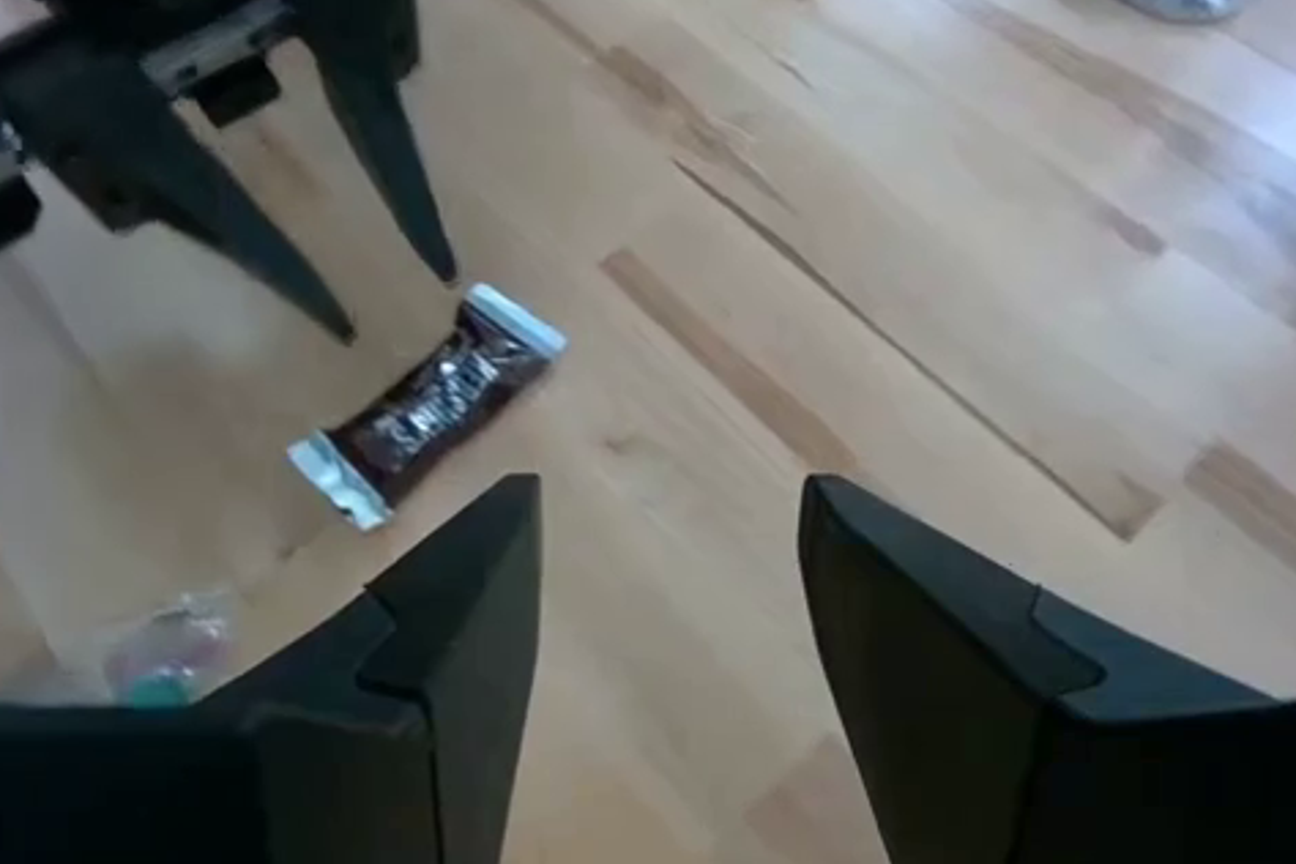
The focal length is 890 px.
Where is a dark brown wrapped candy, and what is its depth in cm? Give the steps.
Pixel: (425, 400)
Edge pixels: (326, 496), (523, 310)
Size in the image = √((523 − 326)² + (496 − 310)²) = 271 px
True size ≈ 7.3 cm
Distance from the camera = focal length × true size ÷ size in the image = 890 × 7.3 ÷ 271 = 24.0 cm
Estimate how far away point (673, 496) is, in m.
0.235
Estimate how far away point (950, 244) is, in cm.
26.7
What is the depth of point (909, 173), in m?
0.279
